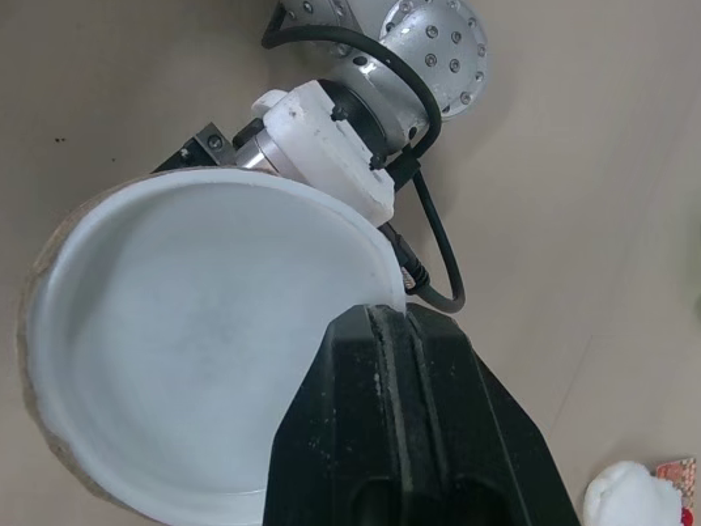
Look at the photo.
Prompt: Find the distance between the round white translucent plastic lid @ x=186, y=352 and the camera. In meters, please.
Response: 0.104 meters.

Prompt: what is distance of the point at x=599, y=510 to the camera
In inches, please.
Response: 13.9 inches.

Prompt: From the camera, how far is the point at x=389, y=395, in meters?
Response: 0.065 meters.

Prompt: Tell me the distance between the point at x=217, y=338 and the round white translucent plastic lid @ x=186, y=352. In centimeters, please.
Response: 0.7 centimeters.

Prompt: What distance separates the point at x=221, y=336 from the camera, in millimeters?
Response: 107 millimeters.

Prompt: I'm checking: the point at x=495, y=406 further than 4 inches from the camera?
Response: No.

